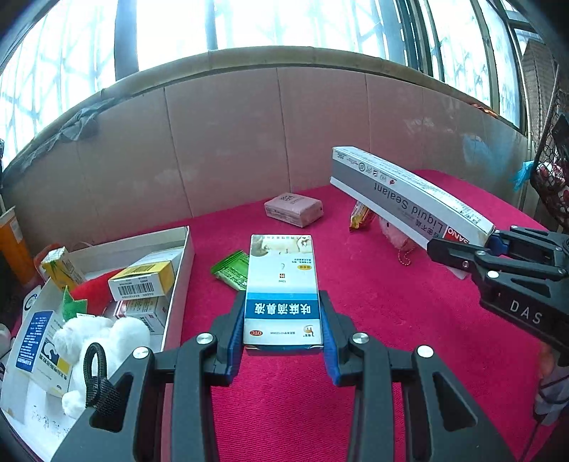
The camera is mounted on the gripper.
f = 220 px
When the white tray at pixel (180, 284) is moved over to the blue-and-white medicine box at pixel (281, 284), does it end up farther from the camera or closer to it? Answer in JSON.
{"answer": "closer"}
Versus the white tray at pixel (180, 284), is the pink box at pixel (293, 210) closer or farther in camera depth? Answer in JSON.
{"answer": "farther"}
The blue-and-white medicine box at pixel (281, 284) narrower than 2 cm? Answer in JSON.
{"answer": false}
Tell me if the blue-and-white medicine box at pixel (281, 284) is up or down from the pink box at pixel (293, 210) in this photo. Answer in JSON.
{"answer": "down"}
